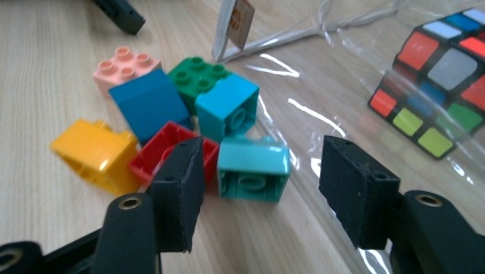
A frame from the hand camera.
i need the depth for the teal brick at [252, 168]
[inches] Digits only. 4.2
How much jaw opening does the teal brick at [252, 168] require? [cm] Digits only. 3.1
